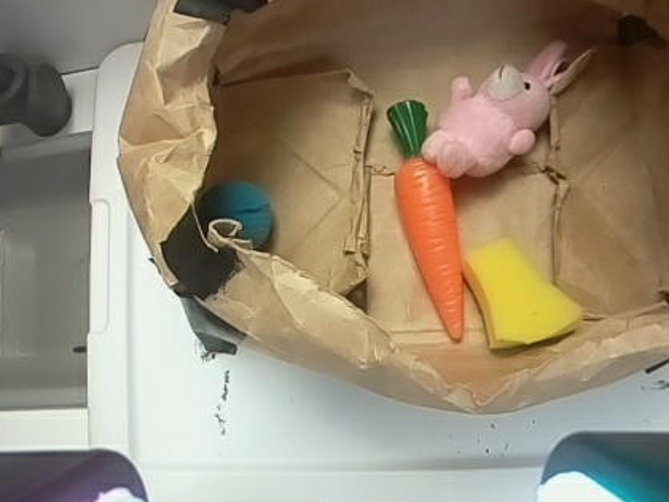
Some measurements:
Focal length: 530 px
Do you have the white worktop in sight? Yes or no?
Yes
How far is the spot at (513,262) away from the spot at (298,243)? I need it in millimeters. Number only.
115
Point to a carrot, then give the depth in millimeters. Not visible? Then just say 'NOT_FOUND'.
(429,244), 273 millimeters
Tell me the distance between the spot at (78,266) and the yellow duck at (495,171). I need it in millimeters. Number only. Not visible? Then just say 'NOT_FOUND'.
NOT_FOUND
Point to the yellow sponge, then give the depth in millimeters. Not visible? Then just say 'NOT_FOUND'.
(523,295), 255 millimeters
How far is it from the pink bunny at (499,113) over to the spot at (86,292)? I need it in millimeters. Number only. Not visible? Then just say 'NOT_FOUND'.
266
